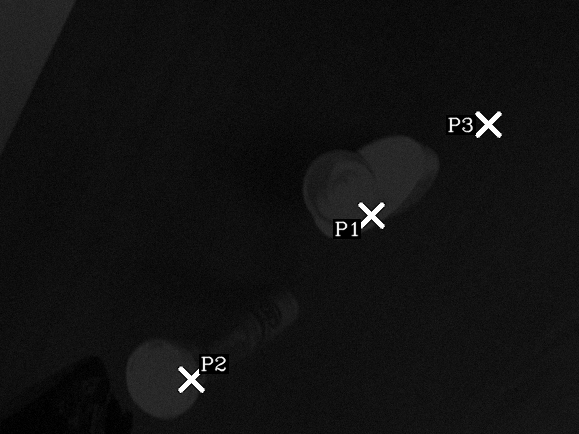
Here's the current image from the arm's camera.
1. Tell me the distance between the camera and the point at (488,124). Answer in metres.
0.31 meters
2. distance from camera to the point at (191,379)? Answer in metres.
0.24 meters
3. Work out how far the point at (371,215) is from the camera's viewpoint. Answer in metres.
0.24 meters
